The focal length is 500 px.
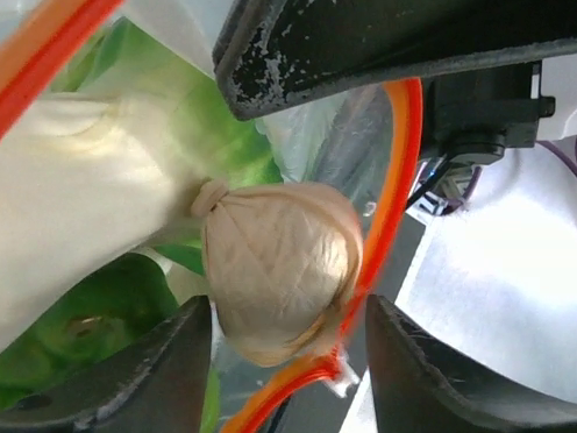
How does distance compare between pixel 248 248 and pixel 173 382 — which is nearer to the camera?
pixel 173 382

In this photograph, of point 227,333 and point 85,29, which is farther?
point 227,333

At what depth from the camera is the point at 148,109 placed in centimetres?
13.6

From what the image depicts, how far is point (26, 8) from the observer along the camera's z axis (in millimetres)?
318

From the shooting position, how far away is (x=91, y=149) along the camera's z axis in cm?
12.3

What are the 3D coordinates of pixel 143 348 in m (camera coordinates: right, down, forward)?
(-0.028, 0.026, 0.097)

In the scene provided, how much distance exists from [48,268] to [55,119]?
0.035 metres

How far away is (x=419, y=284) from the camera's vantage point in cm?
46.1

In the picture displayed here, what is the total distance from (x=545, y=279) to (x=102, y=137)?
544mm

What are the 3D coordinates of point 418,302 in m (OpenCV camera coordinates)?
(0.120, 0.079, 0.459)

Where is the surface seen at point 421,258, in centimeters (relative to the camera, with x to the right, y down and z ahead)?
(12.4, 4.0, 46.3)

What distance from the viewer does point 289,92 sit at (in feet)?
0.345

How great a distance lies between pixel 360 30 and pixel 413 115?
0.033 metres

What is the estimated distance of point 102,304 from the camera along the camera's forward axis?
0.437ft

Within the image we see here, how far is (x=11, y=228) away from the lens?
109 millimetres

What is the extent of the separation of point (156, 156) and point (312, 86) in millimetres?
52

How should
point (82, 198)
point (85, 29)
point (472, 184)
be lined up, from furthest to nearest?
1. point (472, 184)
2. point (82, 198)
3. point (85, 29)

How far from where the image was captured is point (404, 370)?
3.52 inches

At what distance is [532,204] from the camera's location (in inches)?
21.32

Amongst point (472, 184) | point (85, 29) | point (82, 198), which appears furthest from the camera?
point (472, 184)

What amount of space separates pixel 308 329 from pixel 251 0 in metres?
0.080

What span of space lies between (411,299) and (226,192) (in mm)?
352
